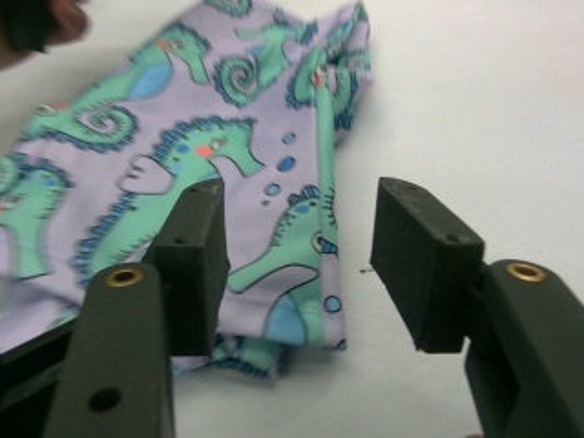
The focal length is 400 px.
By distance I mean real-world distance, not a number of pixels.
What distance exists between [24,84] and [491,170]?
1.071 ft

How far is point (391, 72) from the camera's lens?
0.259 meters

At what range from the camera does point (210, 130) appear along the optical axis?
7.88 inches

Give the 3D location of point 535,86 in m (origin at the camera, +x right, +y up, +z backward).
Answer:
(0.142, 0.077, -0.236)

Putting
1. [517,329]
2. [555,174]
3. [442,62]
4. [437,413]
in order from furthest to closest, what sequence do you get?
[442,62], [555,174], [437,413], [517,329]

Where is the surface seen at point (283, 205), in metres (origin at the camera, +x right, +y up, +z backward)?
(-0.004, 0.006, -0.164)

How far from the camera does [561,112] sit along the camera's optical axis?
21.9 centimetres

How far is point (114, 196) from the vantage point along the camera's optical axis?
173 millimetres

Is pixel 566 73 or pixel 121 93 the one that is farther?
pixel 566 73

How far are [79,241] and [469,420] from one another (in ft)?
0.508

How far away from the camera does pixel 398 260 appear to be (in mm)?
93

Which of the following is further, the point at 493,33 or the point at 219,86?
the point at 493,33

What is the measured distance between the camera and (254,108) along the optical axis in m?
0.207

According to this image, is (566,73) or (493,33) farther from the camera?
(493,33)

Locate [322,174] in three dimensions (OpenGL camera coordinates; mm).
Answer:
(12, 19, -165)

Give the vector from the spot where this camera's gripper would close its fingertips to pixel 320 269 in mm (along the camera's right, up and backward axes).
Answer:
(7, -12, -32)

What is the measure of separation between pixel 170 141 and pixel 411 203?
0.139 meters

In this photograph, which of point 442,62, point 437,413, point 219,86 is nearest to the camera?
point 437,413

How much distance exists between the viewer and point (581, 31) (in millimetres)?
282

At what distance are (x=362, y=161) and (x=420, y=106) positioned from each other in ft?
0.191

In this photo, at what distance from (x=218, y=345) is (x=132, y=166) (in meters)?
0.096

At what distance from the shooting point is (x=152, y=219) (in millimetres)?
167

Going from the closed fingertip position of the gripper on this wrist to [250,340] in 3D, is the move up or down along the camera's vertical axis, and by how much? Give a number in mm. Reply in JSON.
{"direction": "down", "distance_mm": 36}

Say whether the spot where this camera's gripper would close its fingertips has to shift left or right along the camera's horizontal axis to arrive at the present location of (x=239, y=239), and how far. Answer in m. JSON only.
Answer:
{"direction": "left", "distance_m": 0.024}

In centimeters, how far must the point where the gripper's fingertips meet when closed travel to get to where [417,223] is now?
3.6

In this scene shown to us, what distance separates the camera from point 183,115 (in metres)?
0.205

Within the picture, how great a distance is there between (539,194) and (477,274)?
0.129 metres
